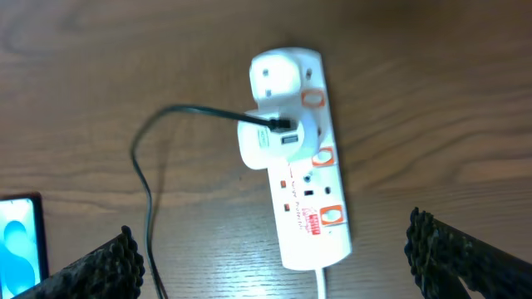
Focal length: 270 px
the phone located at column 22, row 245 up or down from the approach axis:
Down
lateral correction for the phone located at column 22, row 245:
Left
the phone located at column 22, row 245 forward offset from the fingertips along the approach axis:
19 centimetres
